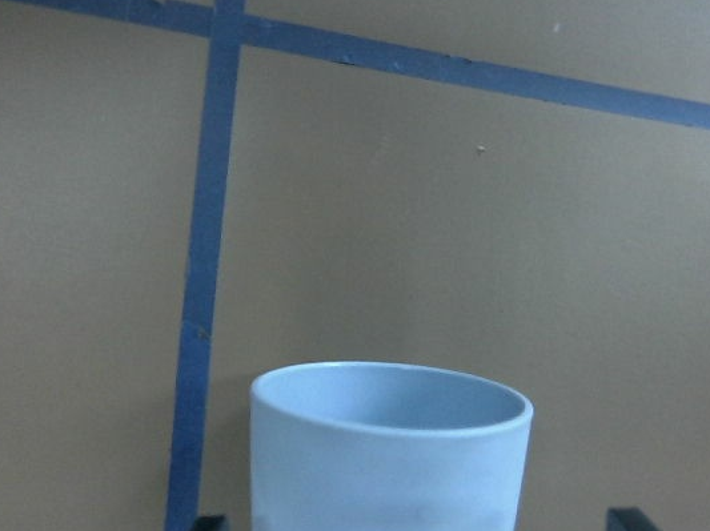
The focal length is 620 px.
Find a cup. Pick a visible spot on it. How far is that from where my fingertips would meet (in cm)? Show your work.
Where the fingertips would meet: pixel (413, 526), depth ≈ 16.0 cm
Cup: pixel (389, 465), depth ≈ 14.9 cm
Ahead = object depth − fingertip depth = 14.9 − 16.0 = -1.1 cm
Right of the fingertips ≈ -0.7 cm
Down from the fingertips ≈ -1.9 cm
Distance = √(ahead² + right² + down²) = √((-1.1)² + (-0.7)² + (-1.9)²) = 2.3 cm
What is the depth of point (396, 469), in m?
0.15
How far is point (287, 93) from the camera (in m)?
0.20
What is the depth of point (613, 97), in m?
0.23
